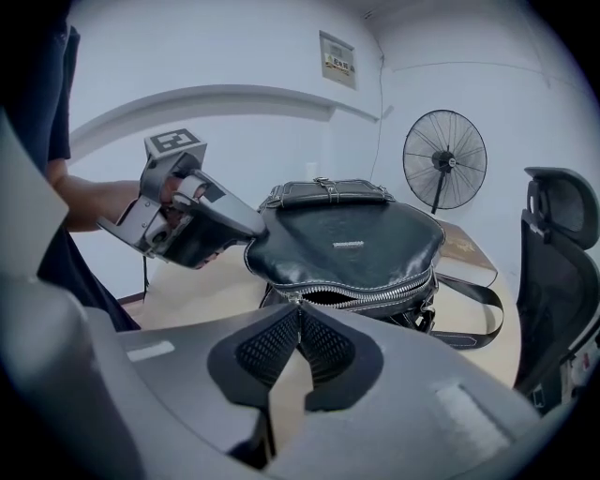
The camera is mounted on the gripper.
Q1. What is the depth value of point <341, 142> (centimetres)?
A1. About 123.6 centimetres.

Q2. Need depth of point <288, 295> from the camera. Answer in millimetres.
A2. About 123 millimetres.

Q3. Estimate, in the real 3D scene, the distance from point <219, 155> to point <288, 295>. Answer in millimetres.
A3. About 1113 millimetres.

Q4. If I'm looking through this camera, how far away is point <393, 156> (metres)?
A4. About 1.249 metres.

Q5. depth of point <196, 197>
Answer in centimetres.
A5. About 11.5 centimetres.

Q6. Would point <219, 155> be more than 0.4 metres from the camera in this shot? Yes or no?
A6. Yes.

